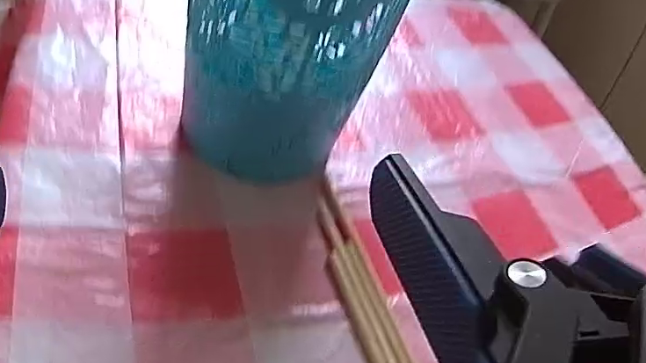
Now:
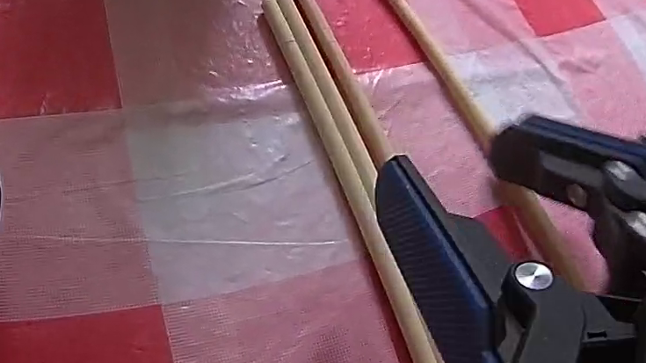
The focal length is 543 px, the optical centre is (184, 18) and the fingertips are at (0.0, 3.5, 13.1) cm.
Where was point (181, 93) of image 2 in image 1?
[281, 309]
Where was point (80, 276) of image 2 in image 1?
out of view
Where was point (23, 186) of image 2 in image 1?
[187, 359]
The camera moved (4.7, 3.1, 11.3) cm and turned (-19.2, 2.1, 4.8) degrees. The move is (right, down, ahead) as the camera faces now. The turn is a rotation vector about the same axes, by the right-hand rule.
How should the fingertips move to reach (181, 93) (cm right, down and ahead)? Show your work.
In image 1: (281, 309)
Lens distortion: too large to triangulate
Estimated depth ~ 16.1 cm
Right of the camera = (x - centre x) * depth / focal length = (181 - 184) * 16.1 / 543 = -0.1 cm
Down from the camera = (y - centre y) * depth / focal length = (93 - 18) * 16.1 / 543 = 2.2 cm
Offset = (right, down, depth) - fingertips = (-0.1, 2.2, 16.1) - (0.0, 3.5, 13.1) = (-0.1, -1.3, 3.0) cm
Would the fingertips close on that exact spot? no
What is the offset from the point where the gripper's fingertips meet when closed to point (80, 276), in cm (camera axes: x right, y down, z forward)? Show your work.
In image 1: out of view, so can't triangulate
Estimated depth ~ 12.2 cm
Right of the camera ~ -2.6 cm
Down from the camera ~ 6.4 cm
Offset = (right, down, depth) - fingertips = (-2.6, 6.4, 12.2) - (0.0, 3.5, 13.1) = (-2.6, 2.9, -0.9) cm
Would the fingertips close on that exact spot? no
